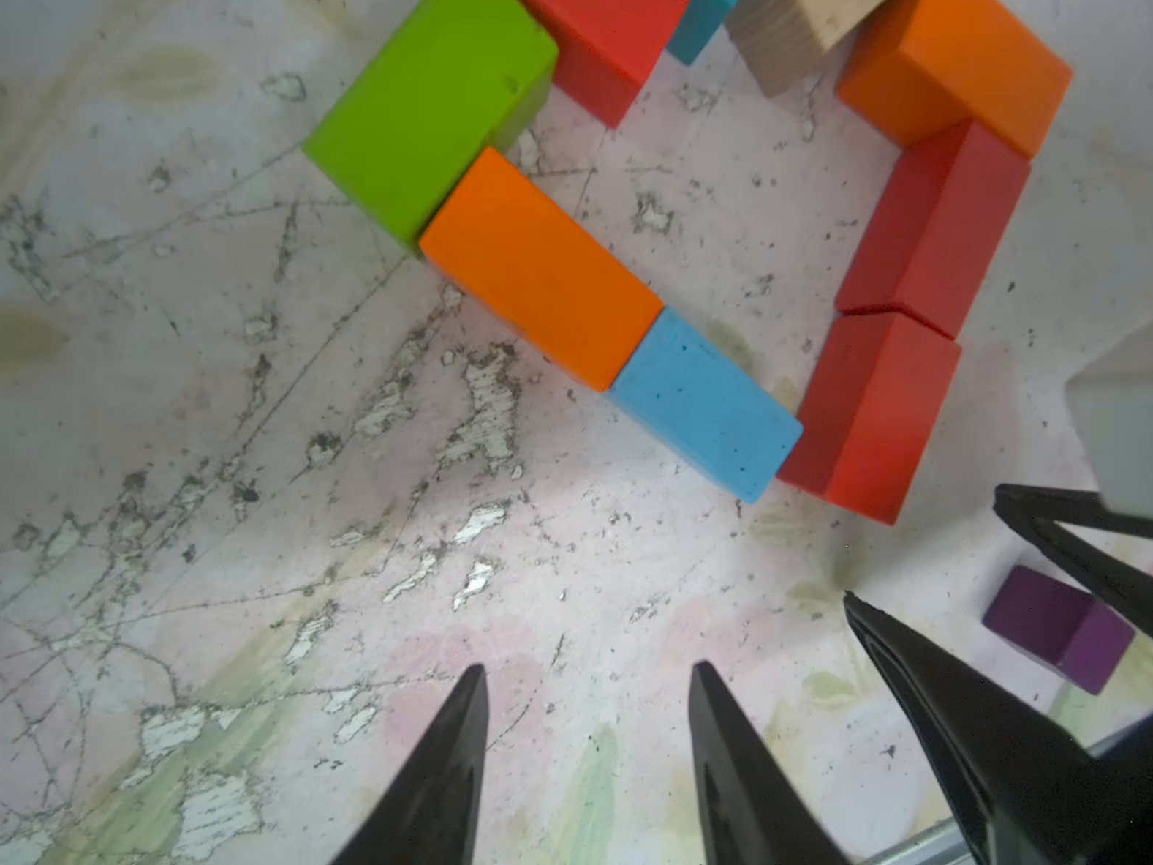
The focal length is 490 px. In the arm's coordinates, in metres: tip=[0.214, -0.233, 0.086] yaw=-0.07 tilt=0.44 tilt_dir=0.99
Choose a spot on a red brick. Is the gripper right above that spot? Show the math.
Red brick: at (610, 41)
Where the gripper would land: (542, 555)
Offset right in the image: about 0.015 m
Offset up in the image: about 0.135 m
Image right, in the arm's axes = (cos(yaw), sin(yaw)) = (cos(-0.07), sin(-0.07)) = (0.998, -0.070)
Image up, in the arm's axes = (-sin(yaw), cos(yaw)) = (0.070, 0.998)
Move = offset right * image right + offset up * image up = 0.015 * (0.998, -0.070) + 0.135 * (0.070, 0.998) = (0.024, 0.134) m
Target = tip + move = (0.214, -0.233) + (0.024, 0.134) = (0.238, -0.099) m
Distance to move = sqrt(0.024^2 + 0.134^2) = 0.136 m
Lined up (within 0.02 m)? 0.136 >= 0.02, so no
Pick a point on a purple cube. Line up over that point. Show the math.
Purple cube: at (1060, 628)
Where the gripper would land: (542, 555)
Offset right in the image: about 0.198 m
Offset up in the image: about -0.035 m
Image right, in the arm's axes = (cos(yaw), sin(yaw)) = (cos(-0.07), sin(-0.07)) = (0.998, -0.070)
Image up, in the arm's axes = (-sin(yaw), cos(yaw)) = (0.070, 0.998)
Move = offset right * image right + offset up * image up = 0.198 * (0.998, -0.070) + (-0.035) * (0.070, 0.998) = (0.195, -0.049) m
Target = tip + move = (0.214, -0.233) + (0.195, -0.049) = (0.409, -0.282) m
Distance to move = sqrt(0.195^2 + (-0.049)^2) = 0.201 m
Lined up before the move (within 0.02 m)? 0.201 >= 0.02, so no
